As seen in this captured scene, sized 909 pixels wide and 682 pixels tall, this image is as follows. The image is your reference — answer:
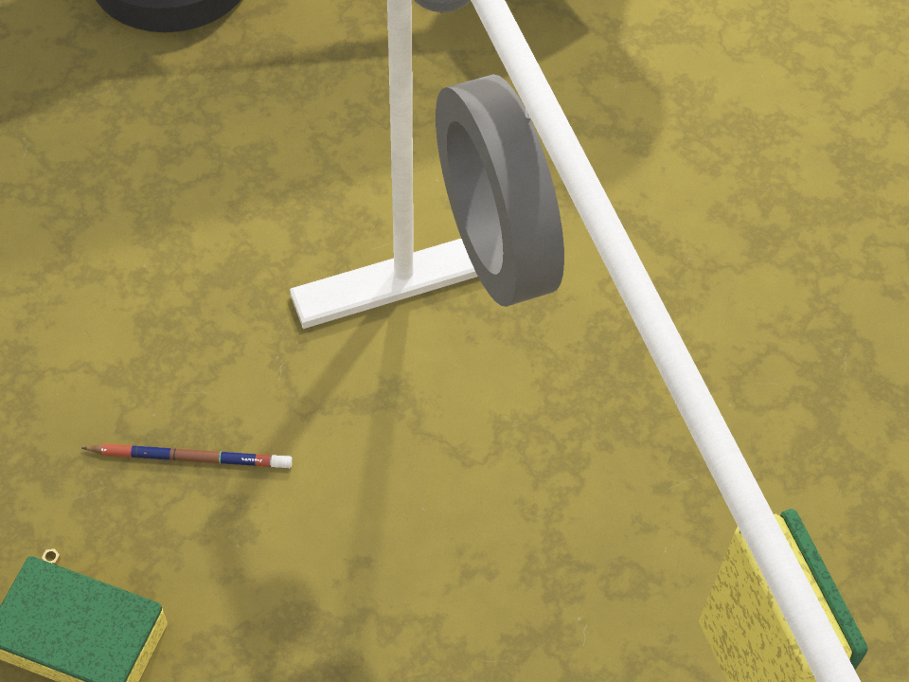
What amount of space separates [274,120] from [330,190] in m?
0.08

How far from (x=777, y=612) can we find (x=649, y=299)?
0.13 m

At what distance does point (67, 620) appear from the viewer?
96.8cm

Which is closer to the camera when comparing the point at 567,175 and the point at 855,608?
the point at 567,175

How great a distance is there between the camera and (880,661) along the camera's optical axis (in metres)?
0.99

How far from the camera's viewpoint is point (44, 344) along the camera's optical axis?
110.6 cm

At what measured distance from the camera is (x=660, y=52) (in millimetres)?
1257

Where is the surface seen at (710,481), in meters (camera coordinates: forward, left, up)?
(1.059, -0.170, -0.093)

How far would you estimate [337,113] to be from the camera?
121.9 centimetres

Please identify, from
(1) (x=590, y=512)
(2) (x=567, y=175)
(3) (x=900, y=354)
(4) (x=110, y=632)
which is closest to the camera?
(2) (x=567, y=175)

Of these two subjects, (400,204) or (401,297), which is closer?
(400,204)

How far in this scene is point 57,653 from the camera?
3.140 feet

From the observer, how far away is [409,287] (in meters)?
1.12

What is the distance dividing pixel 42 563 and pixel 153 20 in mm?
465

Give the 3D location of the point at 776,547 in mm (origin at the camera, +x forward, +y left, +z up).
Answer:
(582, -118, -75)

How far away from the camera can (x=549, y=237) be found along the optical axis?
28.48 inches

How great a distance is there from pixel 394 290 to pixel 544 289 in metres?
0.38
